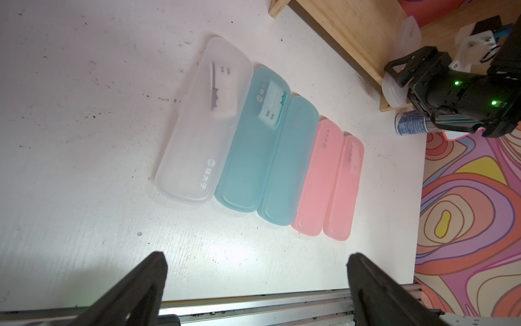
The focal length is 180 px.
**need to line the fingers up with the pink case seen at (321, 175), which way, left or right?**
right

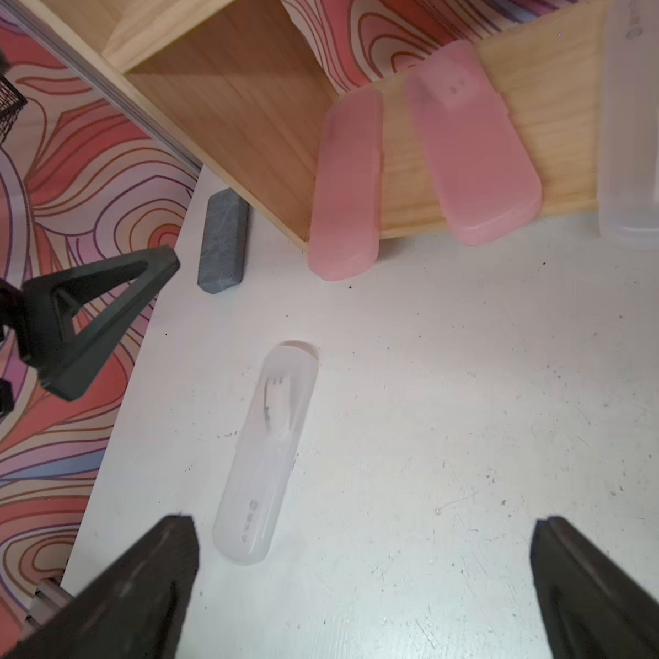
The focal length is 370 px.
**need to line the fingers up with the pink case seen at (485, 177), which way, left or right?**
right

